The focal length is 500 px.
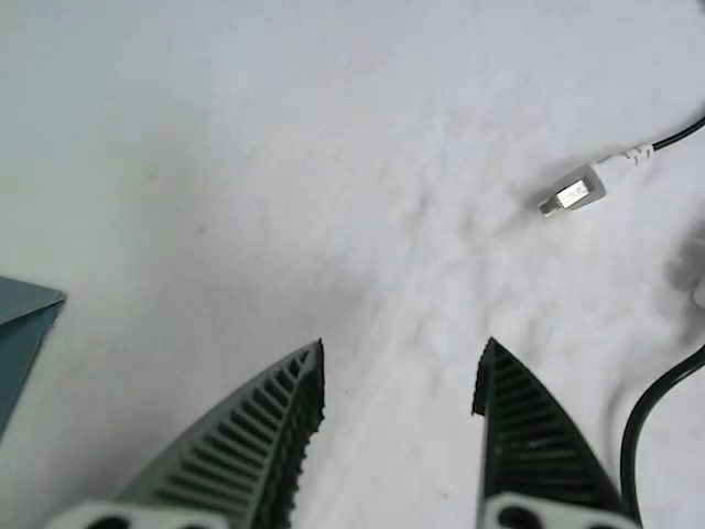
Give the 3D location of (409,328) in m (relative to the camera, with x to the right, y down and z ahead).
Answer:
(0.022, 0.024, 0.168)

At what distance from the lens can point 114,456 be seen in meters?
0.161

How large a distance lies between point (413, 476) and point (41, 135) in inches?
7.27

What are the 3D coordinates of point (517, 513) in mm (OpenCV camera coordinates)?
(27, 39, 76)

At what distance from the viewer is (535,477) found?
8.7 cm

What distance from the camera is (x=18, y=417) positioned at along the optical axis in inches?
6.55

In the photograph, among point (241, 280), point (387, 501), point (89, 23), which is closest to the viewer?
point (387, 501)

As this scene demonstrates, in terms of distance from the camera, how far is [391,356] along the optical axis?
16.5 cm

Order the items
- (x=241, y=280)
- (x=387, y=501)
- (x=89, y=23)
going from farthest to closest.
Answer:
(x=89, y=23)
(x=241, y=280)
(x=387, y=501)

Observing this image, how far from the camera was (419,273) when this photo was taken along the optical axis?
17.3cm

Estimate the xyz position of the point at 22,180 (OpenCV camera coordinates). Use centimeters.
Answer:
(-12.1, -3.0, 19.1)

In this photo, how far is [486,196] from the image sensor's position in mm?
180

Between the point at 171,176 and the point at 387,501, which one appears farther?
the point at 171,176

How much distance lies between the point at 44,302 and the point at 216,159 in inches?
3.04

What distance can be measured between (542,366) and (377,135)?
0.327 ft

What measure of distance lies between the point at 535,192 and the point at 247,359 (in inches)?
4.60

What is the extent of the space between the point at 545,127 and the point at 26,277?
0.196 m

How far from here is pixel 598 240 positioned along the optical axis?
0.570 feet

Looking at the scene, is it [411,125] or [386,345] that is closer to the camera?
[386,345]

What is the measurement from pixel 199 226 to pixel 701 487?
0.597ft

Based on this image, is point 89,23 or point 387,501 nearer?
point 387,501

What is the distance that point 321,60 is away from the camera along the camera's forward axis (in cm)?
19.9

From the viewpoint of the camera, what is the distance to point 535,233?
17.5cm
